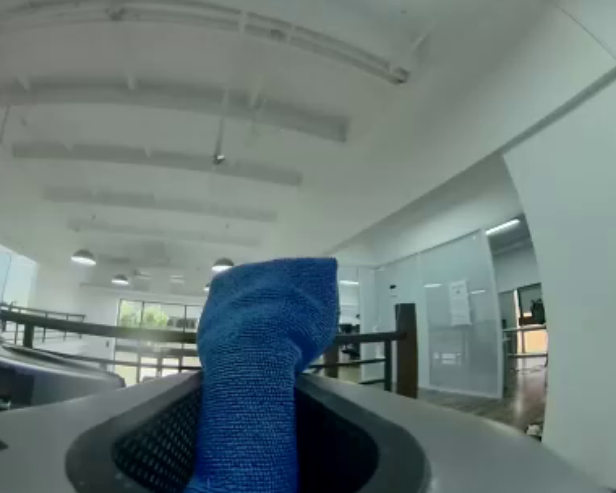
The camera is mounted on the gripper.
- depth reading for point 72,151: 2.62 metres
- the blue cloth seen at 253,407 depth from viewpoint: 0.08 metres
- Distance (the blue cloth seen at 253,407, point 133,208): 5.32 metres
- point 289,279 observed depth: 0.12 metres
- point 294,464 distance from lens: 0.08 metres
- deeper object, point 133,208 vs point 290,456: Point 133,208
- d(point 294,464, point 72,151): 4.73 metres
